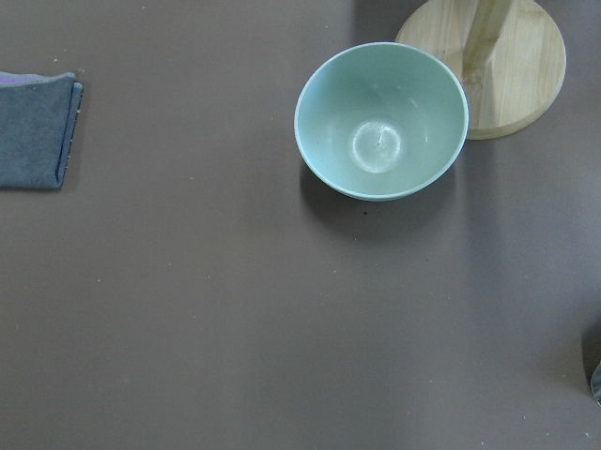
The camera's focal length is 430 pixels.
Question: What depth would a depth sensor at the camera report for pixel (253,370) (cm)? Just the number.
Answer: 36.7

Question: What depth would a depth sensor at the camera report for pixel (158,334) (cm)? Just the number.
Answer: 38.8

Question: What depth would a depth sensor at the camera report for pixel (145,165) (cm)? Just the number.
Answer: 43.0

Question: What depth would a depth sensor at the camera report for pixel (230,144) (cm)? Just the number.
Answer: 42.0

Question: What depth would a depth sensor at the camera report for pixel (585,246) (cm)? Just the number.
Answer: 34.7

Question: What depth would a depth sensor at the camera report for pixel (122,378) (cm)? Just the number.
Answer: 38.4

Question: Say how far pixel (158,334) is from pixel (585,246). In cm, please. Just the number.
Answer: 36.7

